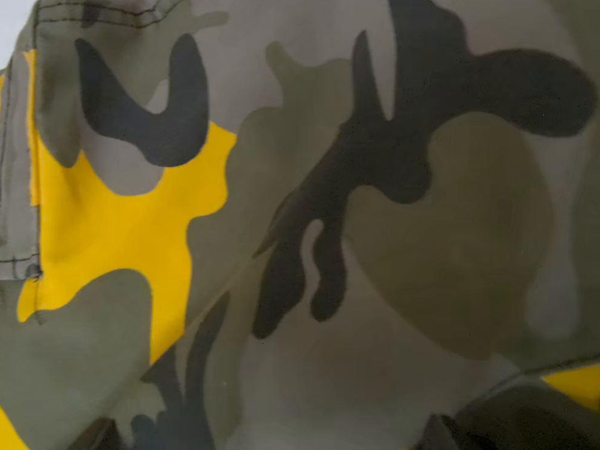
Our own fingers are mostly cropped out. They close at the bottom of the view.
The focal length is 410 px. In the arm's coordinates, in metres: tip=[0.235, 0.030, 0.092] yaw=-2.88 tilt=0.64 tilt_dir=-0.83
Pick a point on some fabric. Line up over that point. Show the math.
Fabric: at (441, 163)
Where the gripper would land: (293, 401)
Error right in the image ≈ 0.044 m
Error up in the image ≈ 0.065 m
Image right, in the arm's axes = (cos(yaw), sin(yaw)) = (cos(-2.88), sin(-2.88)) = (-0.966, -0.259)
Image up, in the arm's axes = (-sin(yaw), cos(yaw)) = (0.259, -0.966)
Move = error right × image right + error up × image up = 0.044 × (-0.966, -0.259) + 0.065 × (0.259, -0.966) = (-0.026, -0.074) m
Target = tip + move = (0.235, 0.030) + (-0.026, -0.074) = (0.209, -0.044) m
Length of the move = √((-0.026)² + (-0.074)²) = 0.078 m
Lined up before the move (within 0.02 m)? 0.078 ≥ 0.02, so no
